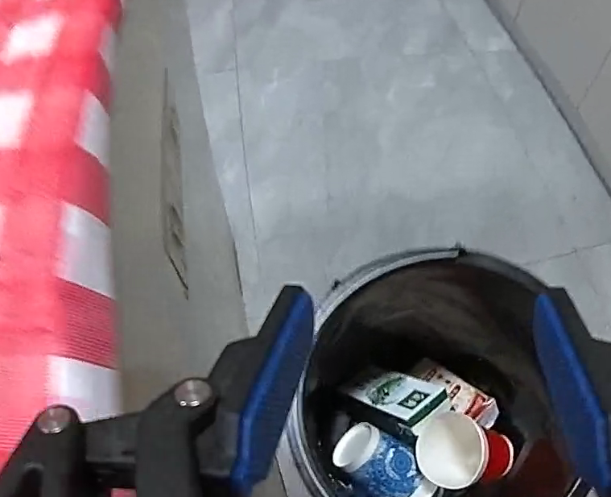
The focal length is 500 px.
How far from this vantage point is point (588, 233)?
1.159 m

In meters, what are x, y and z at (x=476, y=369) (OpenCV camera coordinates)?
(0.184, 0.140, 0.516)

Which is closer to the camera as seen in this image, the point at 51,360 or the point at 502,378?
the point at 51,360

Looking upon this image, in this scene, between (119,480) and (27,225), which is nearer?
(119,480)

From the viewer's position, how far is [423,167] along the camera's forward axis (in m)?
1.263

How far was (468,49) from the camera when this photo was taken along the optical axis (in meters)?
1.501

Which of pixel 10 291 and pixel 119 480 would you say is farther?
pixel 10 291

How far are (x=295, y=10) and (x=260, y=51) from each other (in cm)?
24.4

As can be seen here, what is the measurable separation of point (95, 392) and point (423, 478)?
38.2cm

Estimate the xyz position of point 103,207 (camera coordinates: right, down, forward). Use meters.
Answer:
(-0.078, -0.013, 0.177)

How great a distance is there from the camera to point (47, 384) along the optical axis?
0.138 meters

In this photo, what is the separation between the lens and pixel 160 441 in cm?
7.5

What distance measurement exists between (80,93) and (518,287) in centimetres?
34.6

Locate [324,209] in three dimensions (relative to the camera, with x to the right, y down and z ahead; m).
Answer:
(0.047, -0.097, 1.210)

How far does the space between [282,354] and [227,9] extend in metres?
1.727

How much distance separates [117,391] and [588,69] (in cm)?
141.6

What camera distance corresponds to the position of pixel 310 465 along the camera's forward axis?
322 mm

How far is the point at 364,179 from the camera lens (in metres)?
1.250

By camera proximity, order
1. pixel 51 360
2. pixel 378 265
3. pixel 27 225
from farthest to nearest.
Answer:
pixel 378 265 > pixel 27 225 > pixel 51 360

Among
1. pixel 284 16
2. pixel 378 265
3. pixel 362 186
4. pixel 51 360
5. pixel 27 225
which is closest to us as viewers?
pixel 51 360

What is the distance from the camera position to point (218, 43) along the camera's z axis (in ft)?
4.894

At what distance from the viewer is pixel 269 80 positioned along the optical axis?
55.67 inches

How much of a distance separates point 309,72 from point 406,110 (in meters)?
0.324
